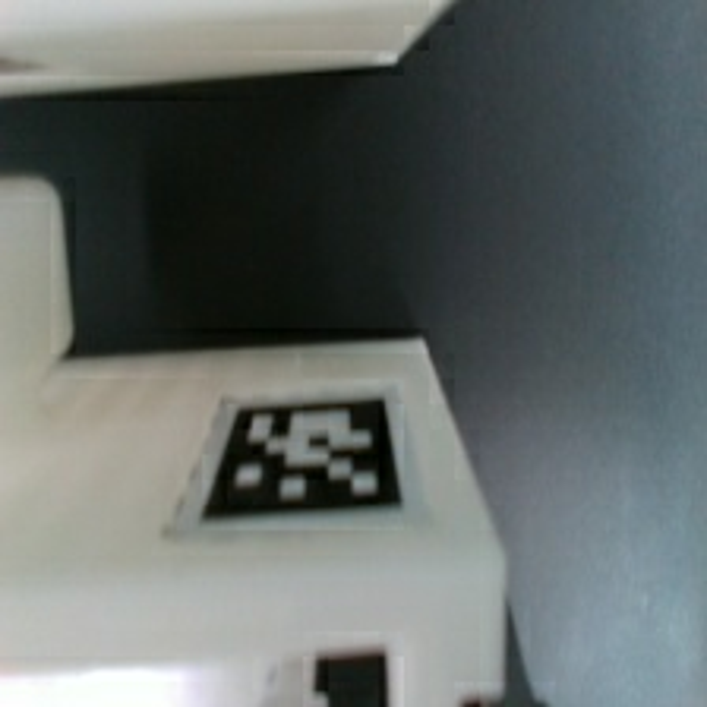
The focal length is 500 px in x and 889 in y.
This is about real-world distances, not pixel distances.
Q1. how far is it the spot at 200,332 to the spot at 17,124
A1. Approx. 3.2 centimeters.

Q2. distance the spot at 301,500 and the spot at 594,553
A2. Approx. 6.4 centimeters.

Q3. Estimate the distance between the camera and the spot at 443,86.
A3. Approx. 7.8 centimeters.

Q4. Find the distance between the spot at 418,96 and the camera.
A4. Approx. 7.8 centimeters.

